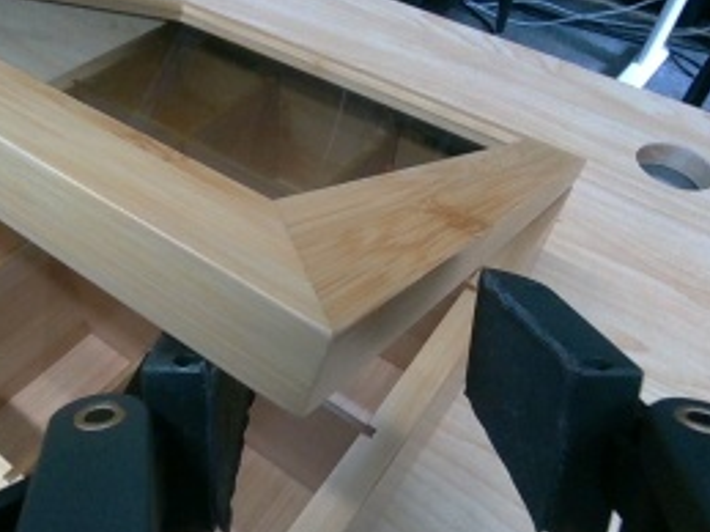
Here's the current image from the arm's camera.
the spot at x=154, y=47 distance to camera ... 0.308m
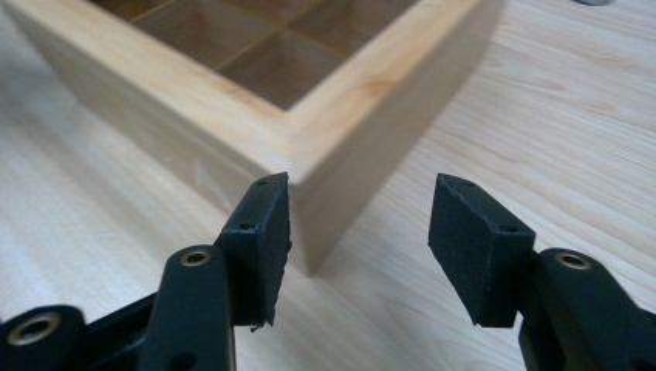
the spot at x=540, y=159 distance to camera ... 0.222m
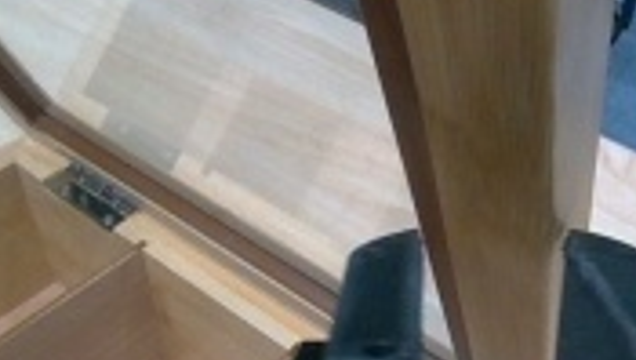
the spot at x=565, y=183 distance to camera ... 0.111m
